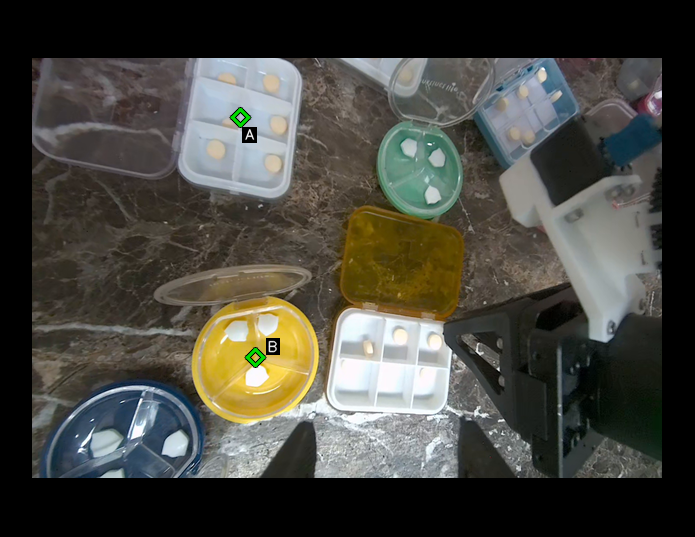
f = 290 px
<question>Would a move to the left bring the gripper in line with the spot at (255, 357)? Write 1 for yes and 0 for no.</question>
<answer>1</answer>
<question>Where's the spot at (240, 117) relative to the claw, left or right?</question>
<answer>Left.</answer>
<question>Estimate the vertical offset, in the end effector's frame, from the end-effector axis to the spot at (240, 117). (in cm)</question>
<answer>Up 8.8 cm.</answer>
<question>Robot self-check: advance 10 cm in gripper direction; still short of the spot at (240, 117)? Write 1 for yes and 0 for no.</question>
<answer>1</answer>
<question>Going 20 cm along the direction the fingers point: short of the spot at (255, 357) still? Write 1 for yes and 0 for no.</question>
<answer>0</answer>
